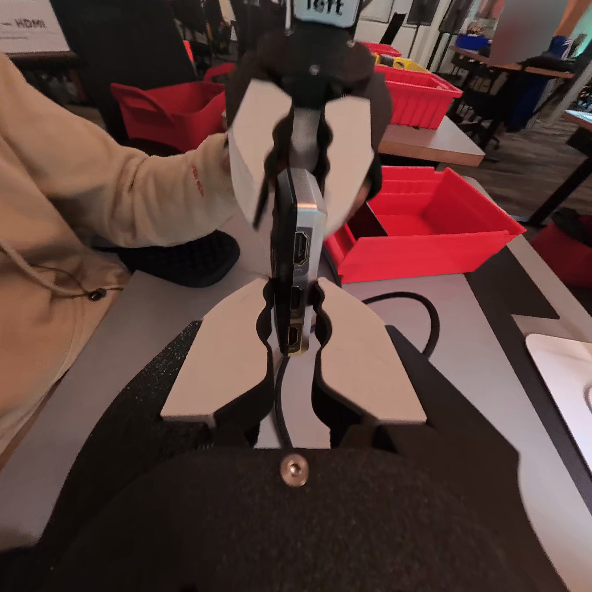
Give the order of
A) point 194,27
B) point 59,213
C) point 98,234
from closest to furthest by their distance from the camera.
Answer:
point 59,213 → point 98,234 → point 194,27

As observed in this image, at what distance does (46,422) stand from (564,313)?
2.401ft

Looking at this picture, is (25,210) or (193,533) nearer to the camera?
(193,533)

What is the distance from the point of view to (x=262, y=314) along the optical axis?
98mm

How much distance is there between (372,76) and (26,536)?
42.1 centimetres

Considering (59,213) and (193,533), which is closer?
(193,533)

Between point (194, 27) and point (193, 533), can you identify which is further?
point (194, 27)

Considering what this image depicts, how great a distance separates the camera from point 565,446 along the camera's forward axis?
285 millimetres

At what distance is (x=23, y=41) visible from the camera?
462 mm

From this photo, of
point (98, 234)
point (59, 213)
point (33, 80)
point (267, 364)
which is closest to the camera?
point (267, 364)

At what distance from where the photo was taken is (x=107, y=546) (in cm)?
4.0

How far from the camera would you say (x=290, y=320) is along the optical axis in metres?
0.124

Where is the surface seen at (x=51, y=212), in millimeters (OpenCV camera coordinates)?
(-281, -96, 285)

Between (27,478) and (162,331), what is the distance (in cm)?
16.7

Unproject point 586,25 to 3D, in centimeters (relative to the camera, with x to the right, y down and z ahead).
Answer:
(424.8, -394.7, 362.7)

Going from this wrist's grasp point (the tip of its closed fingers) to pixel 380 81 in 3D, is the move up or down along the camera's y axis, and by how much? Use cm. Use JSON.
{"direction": "up", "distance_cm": 12.4}

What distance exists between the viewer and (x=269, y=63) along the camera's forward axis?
0.474 ft

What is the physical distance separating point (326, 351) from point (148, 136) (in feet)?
3.241

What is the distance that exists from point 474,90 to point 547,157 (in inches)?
53.66

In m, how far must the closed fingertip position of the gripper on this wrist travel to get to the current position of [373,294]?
0.290

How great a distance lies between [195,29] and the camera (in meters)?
3.235

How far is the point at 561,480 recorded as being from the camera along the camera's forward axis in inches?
10.37

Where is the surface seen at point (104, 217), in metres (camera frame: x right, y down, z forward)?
(-0.255, -0.105, 0.332)

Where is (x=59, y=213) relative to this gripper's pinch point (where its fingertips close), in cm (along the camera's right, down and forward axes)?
(-30.9, -10.0, 18.1)

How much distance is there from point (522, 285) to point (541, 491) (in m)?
0.340

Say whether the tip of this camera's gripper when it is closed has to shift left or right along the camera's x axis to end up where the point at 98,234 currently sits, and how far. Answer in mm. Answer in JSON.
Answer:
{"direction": "left", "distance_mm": 289}

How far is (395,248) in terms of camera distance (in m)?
0.353
